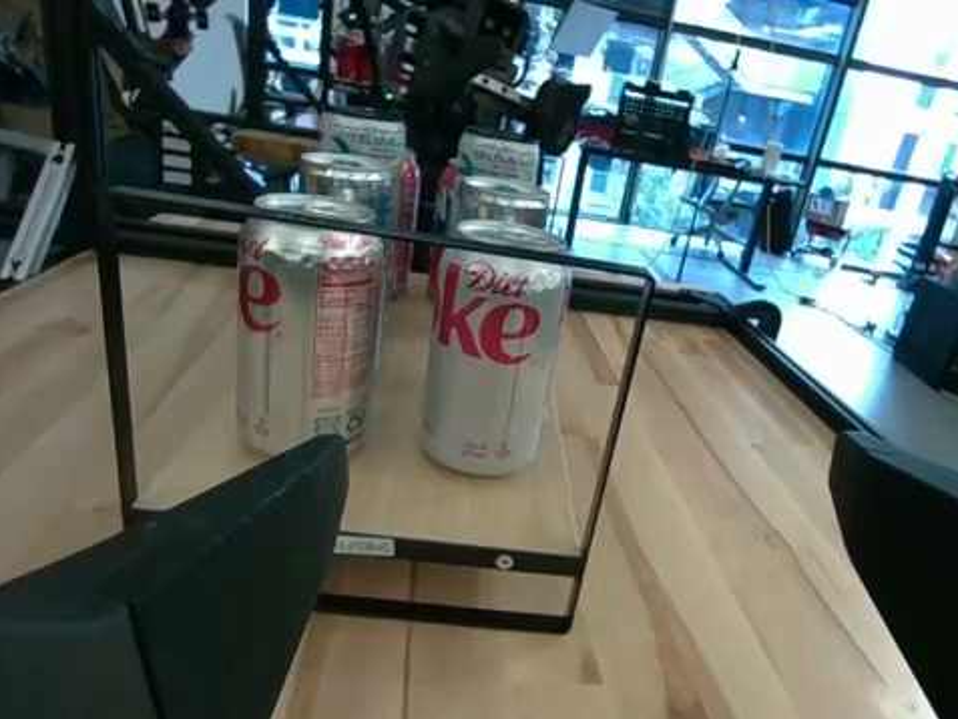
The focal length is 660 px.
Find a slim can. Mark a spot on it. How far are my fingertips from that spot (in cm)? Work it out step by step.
Where the fingertips would meet: pixel (602, 474), depth: about 10.9 cm
Slim can: pixel (505, 294), depth: about 30.0 cm
Forward = object depth - fingertip depth = 30.0 - 10.9 = 19.1 cm
Right of the fingertips: about -2.6 cm
Down from the fingertips: about -5.0 cm
Distance = sqrt(forward^2 + right^2 + down^2) = sqrt(19.1^2 + (-2.6)^2 + (-5.0)^2) = 19.9 cm
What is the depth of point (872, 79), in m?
4.00
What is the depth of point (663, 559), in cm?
37.6
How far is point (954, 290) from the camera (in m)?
3.76
